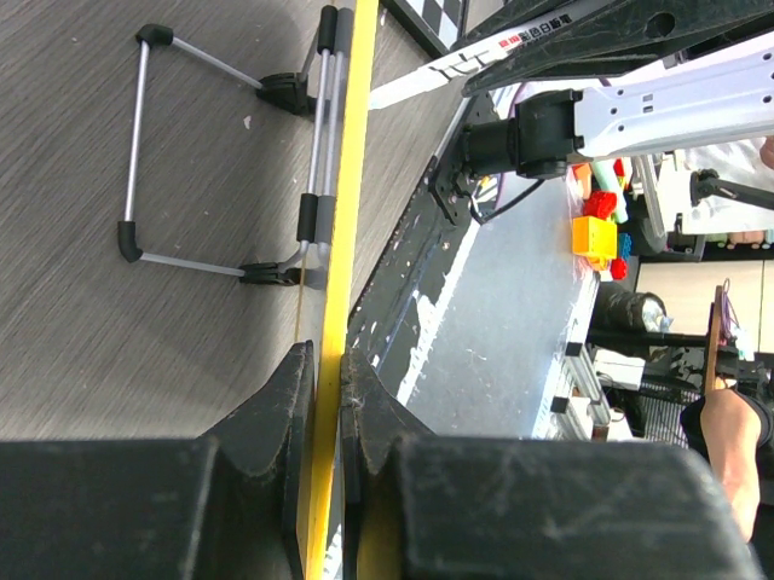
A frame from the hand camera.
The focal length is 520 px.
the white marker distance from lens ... 20.8 centimeters.
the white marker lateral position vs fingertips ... Right: 5.9 centimeters.
